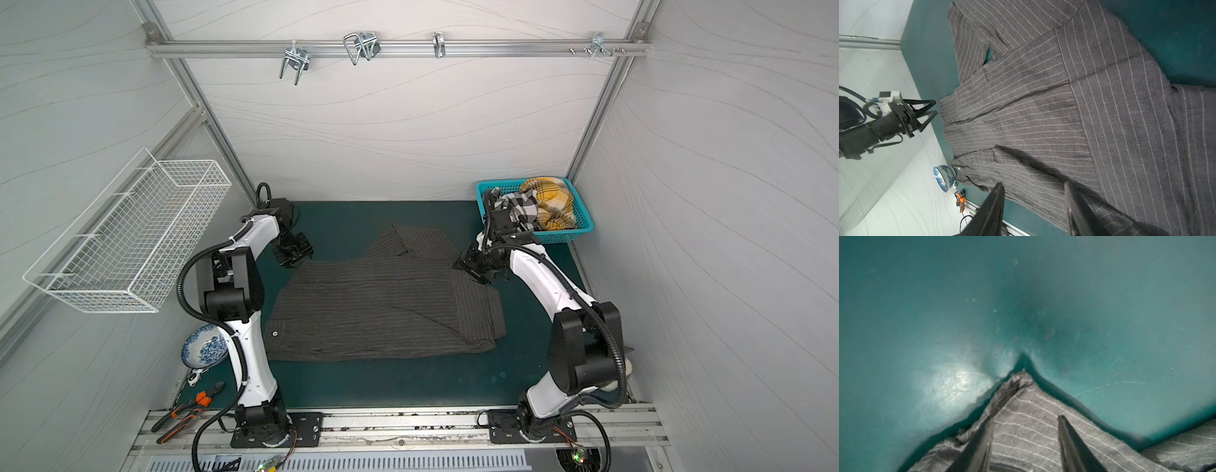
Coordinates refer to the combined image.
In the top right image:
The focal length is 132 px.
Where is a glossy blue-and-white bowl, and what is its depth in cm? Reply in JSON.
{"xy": [944, 176], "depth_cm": 57.2}
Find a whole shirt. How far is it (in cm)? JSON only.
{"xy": [1042, 102], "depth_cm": 23.1}
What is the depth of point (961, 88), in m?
0.378
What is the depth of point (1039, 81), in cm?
22.4
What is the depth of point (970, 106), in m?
0.374
